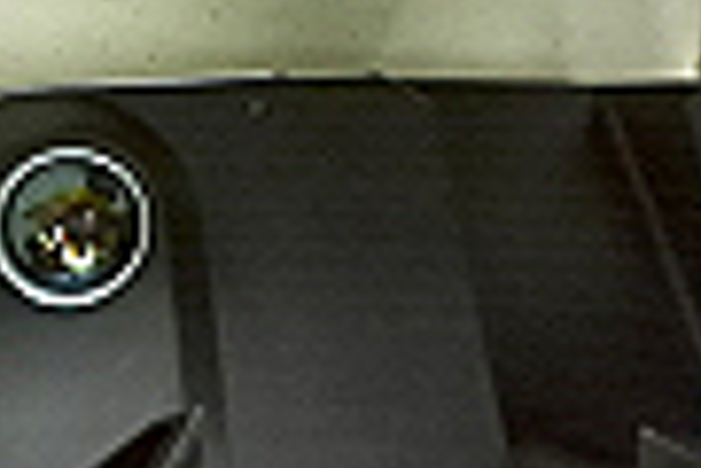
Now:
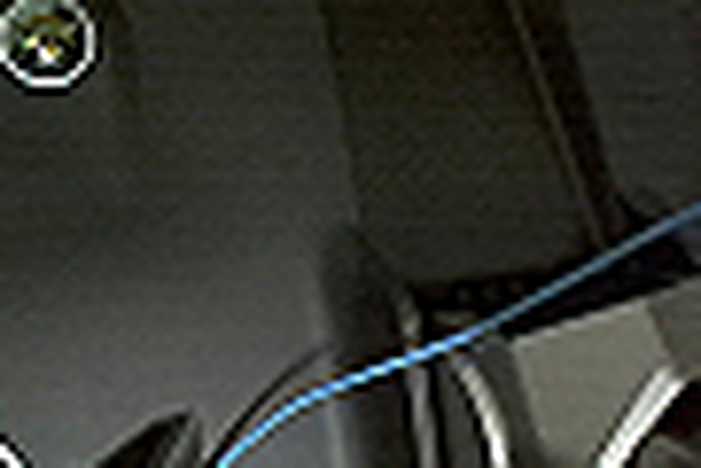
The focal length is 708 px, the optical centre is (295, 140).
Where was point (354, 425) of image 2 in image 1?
out of view
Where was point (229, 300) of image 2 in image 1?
out of view
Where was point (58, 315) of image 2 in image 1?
out of view
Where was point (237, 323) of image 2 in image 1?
out of view
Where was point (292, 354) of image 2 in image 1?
out of view
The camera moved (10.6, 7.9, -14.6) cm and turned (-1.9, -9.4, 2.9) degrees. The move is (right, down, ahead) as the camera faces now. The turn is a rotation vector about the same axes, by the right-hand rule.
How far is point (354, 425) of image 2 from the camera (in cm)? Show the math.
Match in image 1: out of view, so can't triangulate
Depth by eye ≈ 37.6 cm
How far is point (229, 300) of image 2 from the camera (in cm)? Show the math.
Match in image 1: out of view, so can't triangulate
Depth by eye ≈ 39.4 cm
